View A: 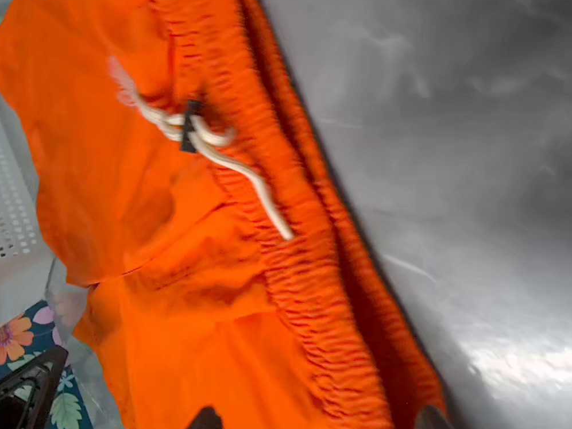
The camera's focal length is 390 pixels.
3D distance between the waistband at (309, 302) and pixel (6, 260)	53 cm.
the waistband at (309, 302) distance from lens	17 cm.
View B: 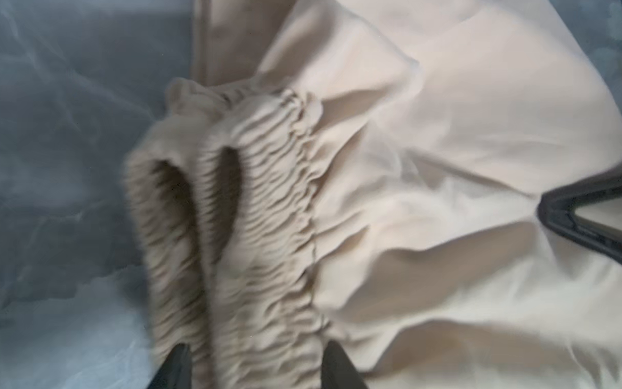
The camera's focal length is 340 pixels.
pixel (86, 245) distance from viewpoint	12 cm.
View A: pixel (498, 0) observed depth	11 cm.
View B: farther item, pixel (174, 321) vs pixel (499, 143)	Pixel (499, 143).
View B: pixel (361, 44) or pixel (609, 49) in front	Pixel (361, 44).
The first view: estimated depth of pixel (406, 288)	16 cm.
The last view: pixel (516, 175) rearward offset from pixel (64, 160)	12 cm.
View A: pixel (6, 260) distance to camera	54 cm.
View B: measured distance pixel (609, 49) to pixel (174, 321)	56 cm.
